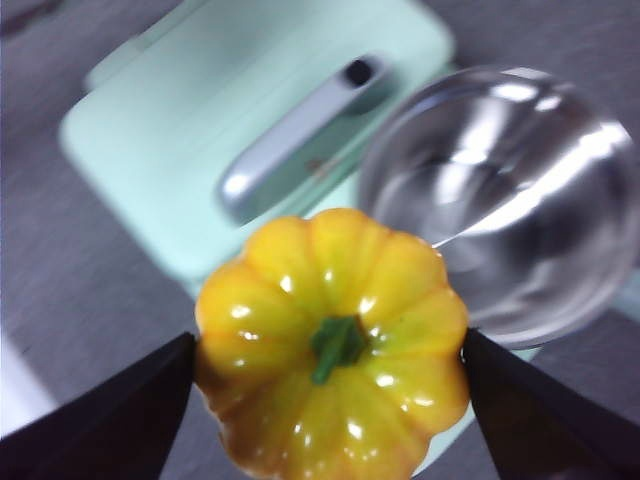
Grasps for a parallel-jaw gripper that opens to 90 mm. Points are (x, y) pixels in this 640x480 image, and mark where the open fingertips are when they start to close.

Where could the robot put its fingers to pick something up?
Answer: [[263, 115], [332, 181]]

